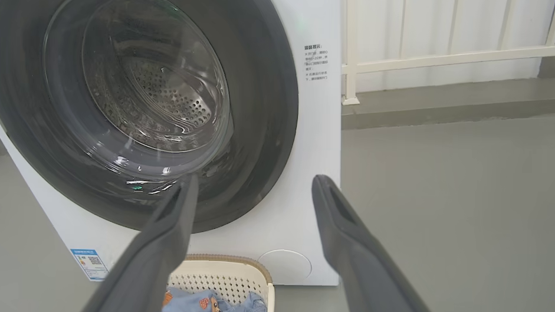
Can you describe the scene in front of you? A white front-loading washing machine stands on a smooth grey floor, and its metal drum is visible. Below it is a pale perforated basket with some blue patterned fabric inside. A light-coloured railing runs along a raised edge in the background, and two dark gripper fingers reach in from the bottom.
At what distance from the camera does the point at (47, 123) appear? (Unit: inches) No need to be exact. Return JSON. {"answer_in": 17}
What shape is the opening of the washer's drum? The drum's opening is round.
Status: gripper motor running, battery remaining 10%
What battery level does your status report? My status reports 10% battery remaining.
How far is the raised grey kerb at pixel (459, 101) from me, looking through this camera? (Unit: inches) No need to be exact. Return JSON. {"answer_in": 49}
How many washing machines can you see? I can see one washing machine.
